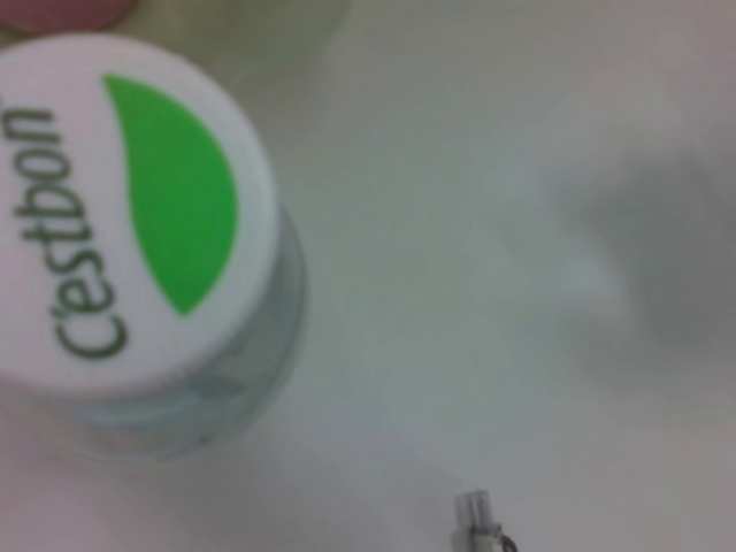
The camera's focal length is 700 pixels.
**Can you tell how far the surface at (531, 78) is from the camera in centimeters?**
27.1

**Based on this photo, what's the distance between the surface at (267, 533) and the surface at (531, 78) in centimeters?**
19.1

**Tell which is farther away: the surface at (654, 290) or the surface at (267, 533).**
surface at (654, 290)

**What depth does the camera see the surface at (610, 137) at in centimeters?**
27.6

